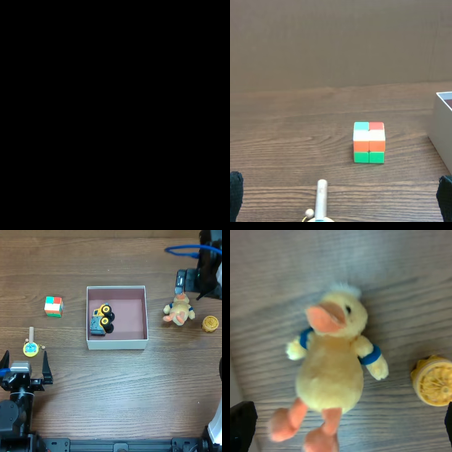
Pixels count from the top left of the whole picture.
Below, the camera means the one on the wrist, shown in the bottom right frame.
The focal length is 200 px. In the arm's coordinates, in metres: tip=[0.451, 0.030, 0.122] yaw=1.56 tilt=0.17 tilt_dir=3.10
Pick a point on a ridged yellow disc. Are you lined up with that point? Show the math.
Ridged yellow disc: at (438, 382)
Where the gripper would land: (347, 358)
Offset right in the image ≈ 0.092 m
Offset up in the image ≈ -0.036 m
Image right, in the arm's axes = (cos(yaw), sin(yaw)) = (cos(1.56), sin(1.56)) = (0.011, 1.000)
Image up, in the arm's axes = (-sin(yaw), cos(yaw)) = (-1.000, 0.011)
Move = offset right × image right + offset up × image up = 0.092 × (0.011, 1.000) + (-0.036) × (-1.000, 0.011) = (0.037, 0.092) m
Target = tip + move = (0.451, 0.030) + (0.037, 0.092) = (0.488, 0.122) m
Length of the move = √(0.037² + 0.092²) = 0.099 m
Lined up (within 0.02 m)? 0.099 ≥ 0.02, so no
